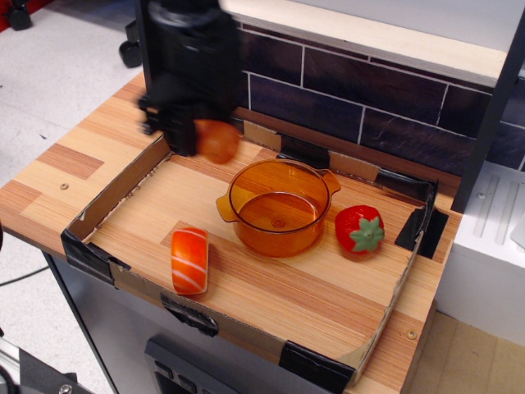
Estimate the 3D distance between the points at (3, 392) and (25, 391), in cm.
1.1
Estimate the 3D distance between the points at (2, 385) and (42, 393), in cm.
2.2
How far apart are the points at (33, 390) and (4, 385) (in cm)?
1.6
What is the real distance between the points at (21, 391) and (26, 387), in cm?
0.3
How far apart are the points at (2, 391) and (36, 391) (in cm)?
1.8
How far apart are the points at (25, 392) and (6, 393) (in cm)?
0.9
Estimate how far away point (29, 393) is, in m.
0.256
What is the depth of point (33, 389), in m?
0.257
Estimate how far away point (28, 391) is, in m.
0.256
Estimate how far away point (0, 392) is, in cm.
25.6
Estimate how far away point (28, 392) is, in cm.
25.6
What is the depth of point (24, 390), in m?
0.257
